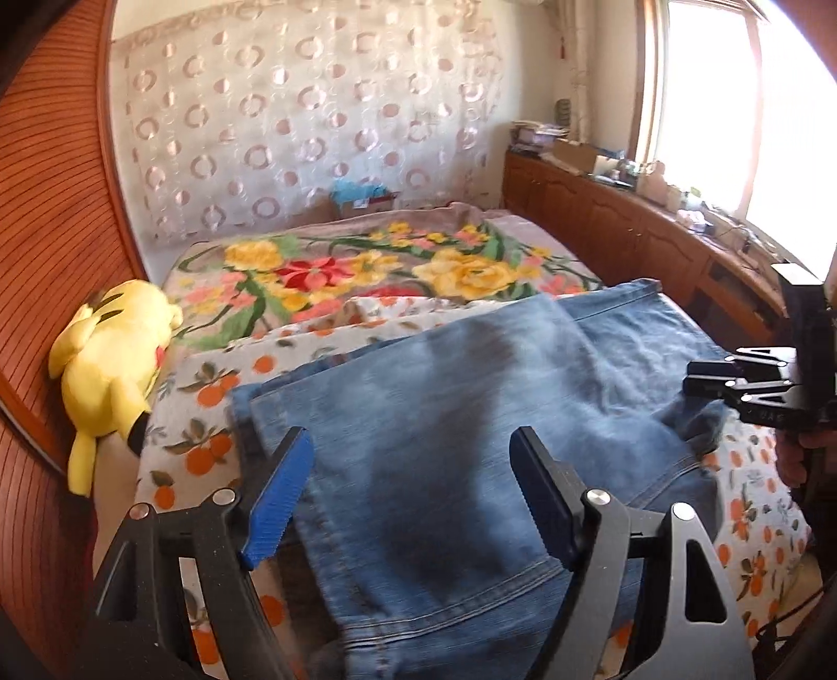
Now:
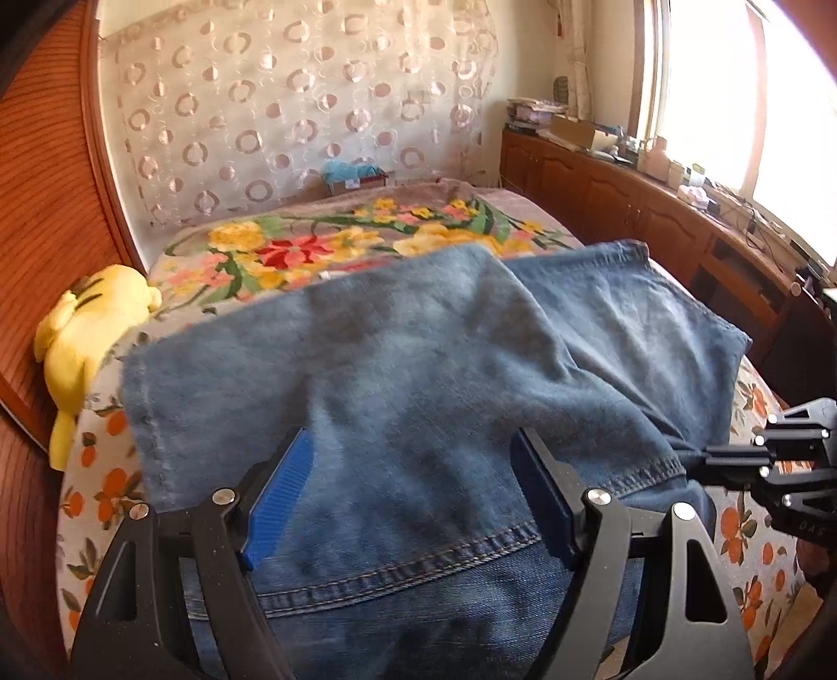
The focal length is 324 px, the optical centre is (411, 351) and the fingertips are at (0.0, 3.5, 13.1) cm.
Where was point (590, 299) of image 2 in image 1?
[619, 334]
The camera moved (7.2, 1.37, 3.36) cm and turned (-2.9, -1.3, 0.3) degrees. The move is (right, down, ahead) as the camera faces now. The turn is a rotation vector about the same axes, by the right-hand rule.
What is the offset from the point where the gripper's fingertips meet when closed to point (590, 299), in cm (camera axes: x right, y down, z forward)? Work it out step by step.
Match in image 1: (619, 334)
Lens distortion: too large to triangulate
Estimated depth ≈ 25.9 cm
Right of the camera ≈ 16.3 cm
Down from the camera ≈ -4.8 cm
Offset = (right, down, depth) - fingertips = (16.3, -4.8, 25.9) - (0.0, 3.5, 13.1) = (16.3, -8.3, 12.8) cm
Between the fingers? no
